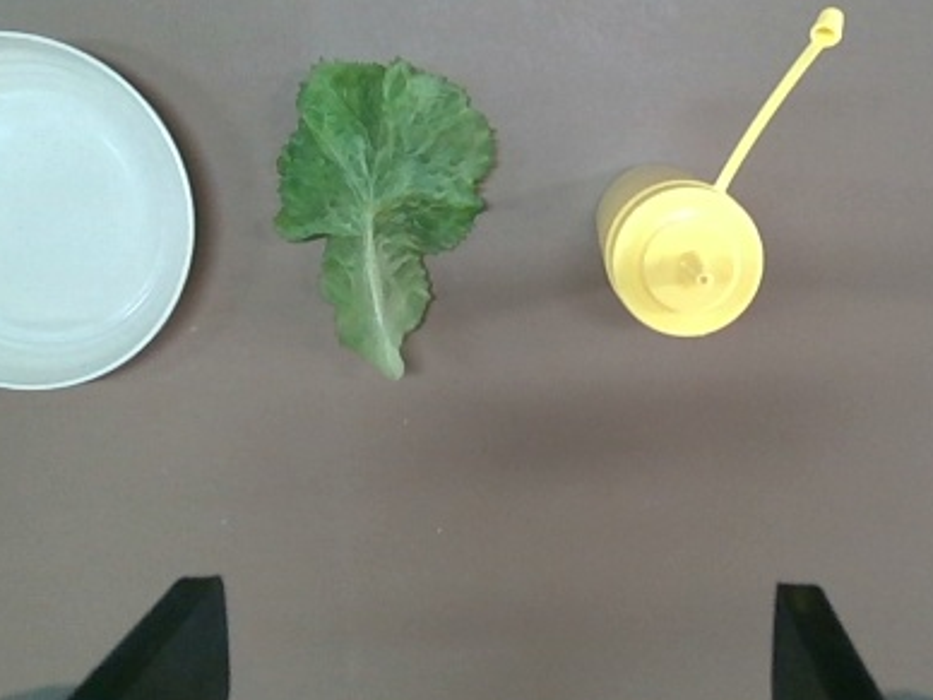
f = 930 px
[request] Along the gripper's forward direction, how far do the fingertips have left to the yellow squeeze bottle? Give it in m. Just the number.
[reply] 0.208
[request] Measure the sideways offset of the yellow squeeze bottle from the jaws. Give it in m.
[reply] right: 0.055
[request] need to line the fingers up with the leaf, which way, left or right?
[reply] left
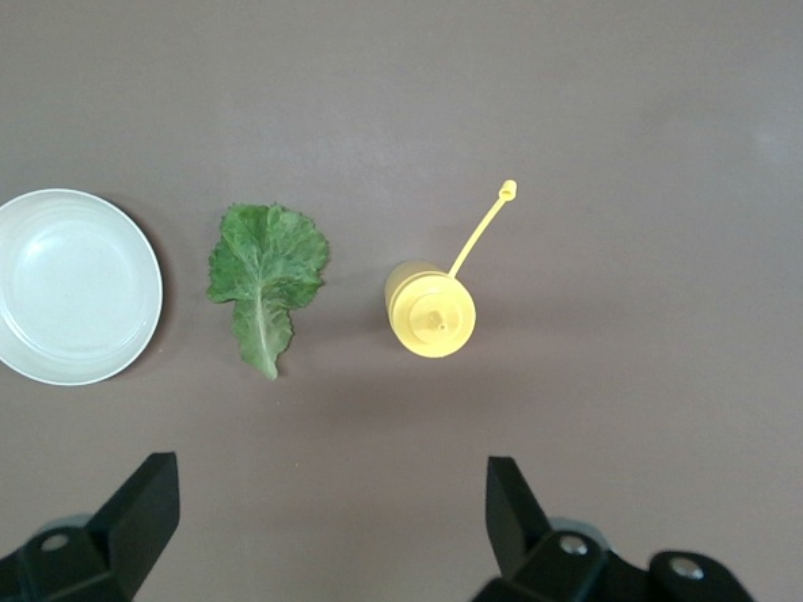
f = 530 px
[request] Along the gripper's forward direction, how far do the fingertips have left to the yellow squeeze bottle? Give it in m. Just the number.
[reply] 0.216
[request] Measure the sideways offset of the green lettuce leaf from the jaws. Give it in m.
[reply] left: 0.091
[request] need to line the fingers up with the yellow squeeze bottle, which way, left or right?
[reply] right
